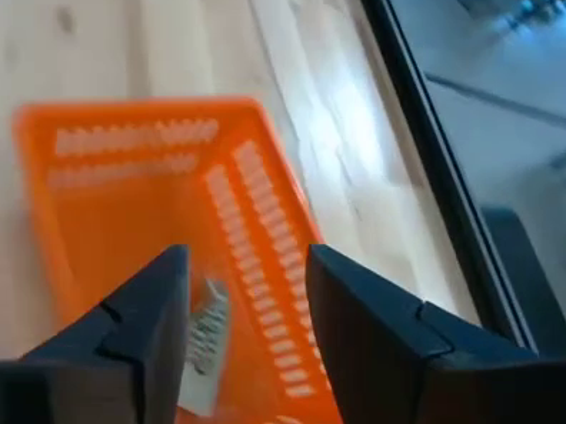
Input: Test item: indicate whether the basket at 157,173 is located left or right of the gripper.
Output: left
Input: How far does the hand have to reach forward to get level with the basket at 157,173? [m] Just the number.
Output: 0.122
